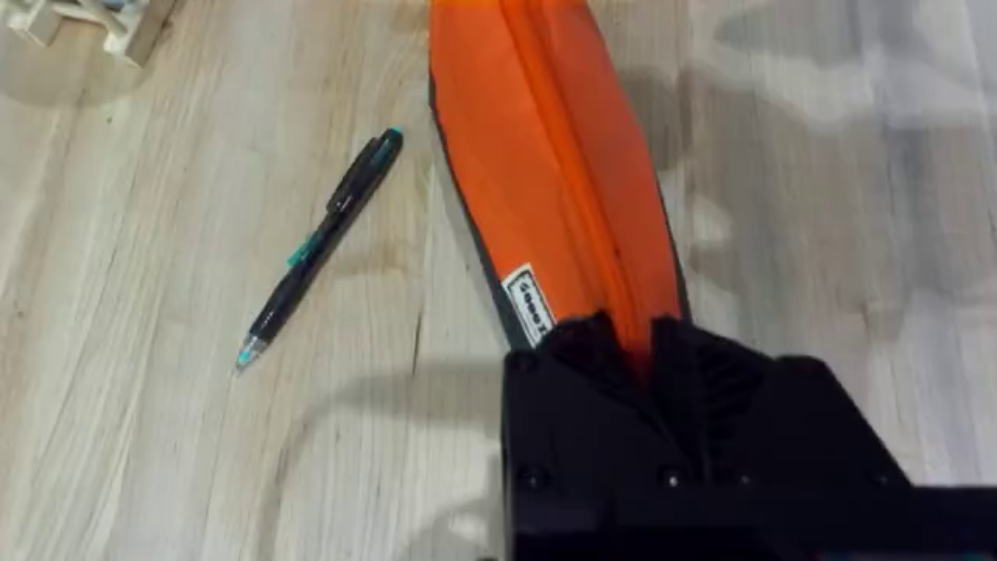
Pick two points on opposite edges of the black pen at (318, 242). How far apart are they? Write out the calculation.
True size ≈ 14.6 cm
Opposite edges: (235, 366), (395, 130)
Size in the image = √((395 - 235)² + (366 - 130)²) = 285 px
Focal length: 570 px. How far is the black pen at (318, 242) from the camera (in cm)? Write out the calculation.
Depth = focal length · true size / size in the image = 570 · 14.6 / 285 = 29.2 cm
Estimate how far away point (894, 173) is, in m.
0.281
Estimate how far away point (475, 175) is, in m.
0.222
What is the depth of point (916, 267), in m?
0.268
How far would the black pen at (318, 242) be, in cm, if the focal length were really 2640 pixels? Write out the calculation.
Depth = focal length · true size / size in the image = 2640 · 14.6 / 285 = 135.2 cm
